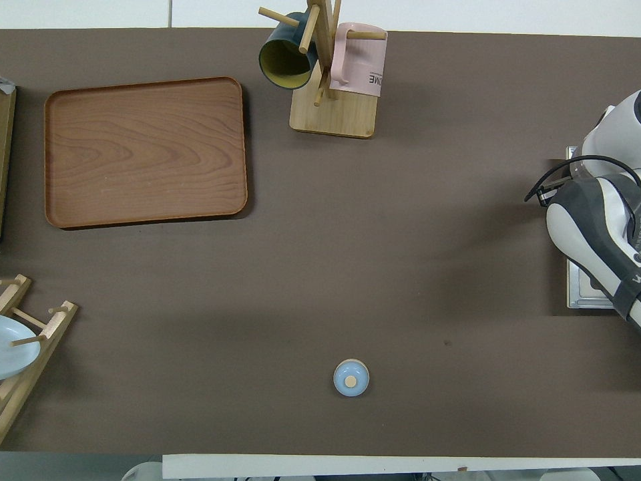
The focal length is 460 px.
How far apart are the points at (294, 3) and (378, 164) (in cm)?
35.9
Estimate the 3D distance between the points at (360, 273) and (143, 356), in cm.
41.7
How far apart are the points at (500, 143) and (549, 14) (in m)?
0.277
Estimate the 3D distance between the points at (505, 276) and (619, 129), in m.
0.380
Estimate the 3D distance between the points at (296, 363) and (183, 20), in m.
0.690
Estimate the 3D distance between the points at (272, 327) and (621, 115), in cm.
63.9
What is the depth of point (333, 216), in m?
0.855
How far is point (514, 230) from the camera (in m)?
0.854
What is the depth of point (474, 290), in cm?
84.5
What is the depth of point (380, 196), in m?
0.859
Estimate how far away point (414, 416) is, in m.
0.820
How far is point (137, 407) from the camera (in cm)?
81.5
